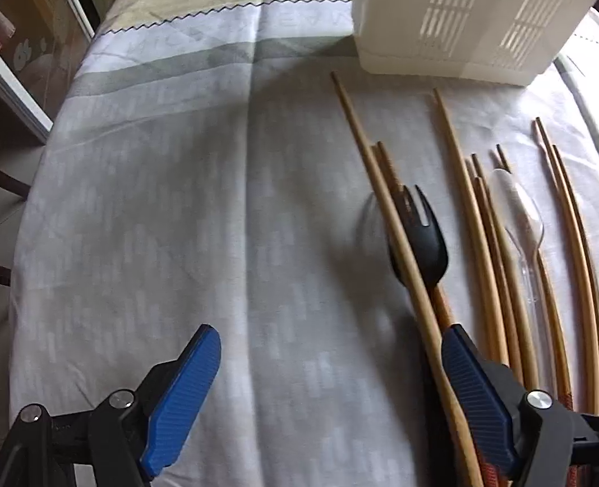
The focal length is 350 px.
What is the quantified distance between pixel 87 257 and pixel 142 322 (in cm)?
5.1

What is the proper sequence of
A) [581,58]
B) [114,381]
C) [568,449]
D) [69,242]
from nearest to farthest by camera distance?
1. [568,449]
2. [114,381]
3. [69,242]
4. [581,58]

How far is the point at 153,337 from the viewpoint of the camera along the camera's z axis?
14.7 cm

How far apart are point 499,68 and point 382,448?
0.229 meters

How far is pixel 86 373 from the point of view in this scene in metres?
0.142

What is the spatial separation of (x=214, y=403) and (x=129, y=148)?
14.5 centimetres

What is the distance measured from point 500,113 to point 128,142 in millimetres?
230

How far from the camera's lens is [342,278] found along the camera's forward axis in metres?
0.153

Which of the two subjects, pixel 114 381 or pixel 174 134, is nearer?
pixel 114 381

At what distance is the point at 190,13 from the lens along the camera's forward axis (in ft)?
0.726

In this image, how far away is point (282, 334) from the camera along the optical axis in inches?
5.77

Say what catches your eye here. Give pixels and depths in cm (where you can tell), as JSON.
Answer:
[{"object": "clear plastic spoon", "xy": [522, 223]}, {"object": "black plastic fork", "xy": [418, 239], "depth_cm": 15.1}]

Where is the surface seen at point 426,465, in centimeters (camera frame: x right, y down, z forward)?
(5.5, 10.1, 12.4)

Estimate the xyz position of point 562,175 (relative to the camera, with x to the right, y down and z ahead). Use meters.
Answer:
(0.162, -0.043, 0.166)

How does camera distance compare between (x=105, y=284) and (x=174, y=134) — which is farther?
(x=174, y=134)

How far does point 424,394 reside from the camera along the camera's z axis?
0.444ft

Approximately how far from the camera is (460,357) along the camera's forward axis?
0.091m

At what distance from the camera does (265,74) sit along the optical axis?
193mm
